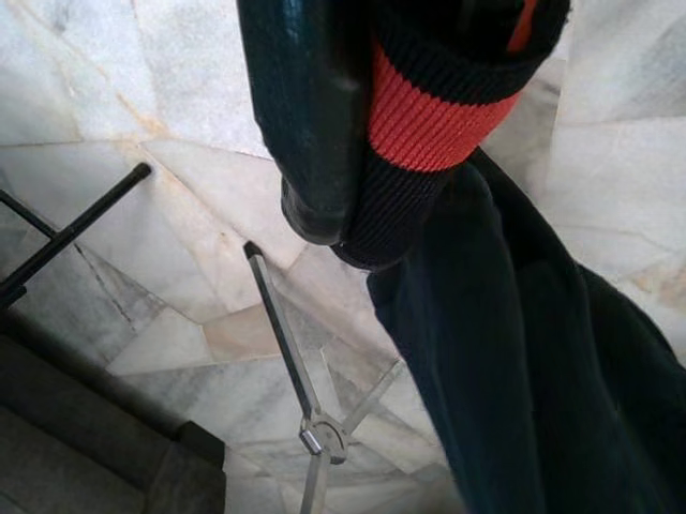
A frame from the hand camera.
Q1. What's the camera's distance to point column 272, row 307? Roughly is fine. Tell me briefly.
A1. About 72 cm from the camera.

Q2. Given point column 616, row 86 and point column 665, row 247, return the one closer to the camera. Tell me briefly.
A2. Going with point column 616, row 86.

Q3. Point column 133, row 17 — depth? Roughly is fine. Tell me briefly.
A3. Close to 61 cm.

